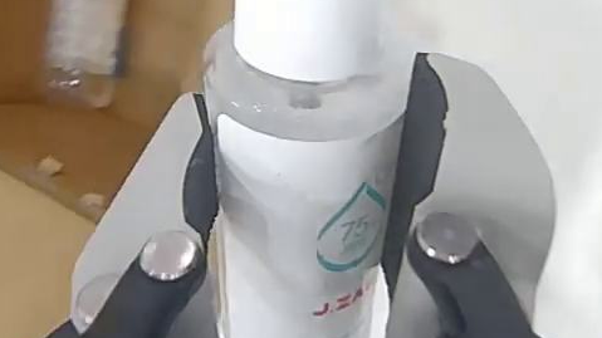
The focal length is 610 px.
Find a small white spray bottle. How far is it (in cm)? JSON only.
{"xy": [306, 83], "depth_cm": 9.8}
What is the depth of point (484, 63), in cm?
36.9
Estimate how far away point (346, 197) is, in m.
0.11
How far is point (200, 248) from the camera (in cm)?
9.0
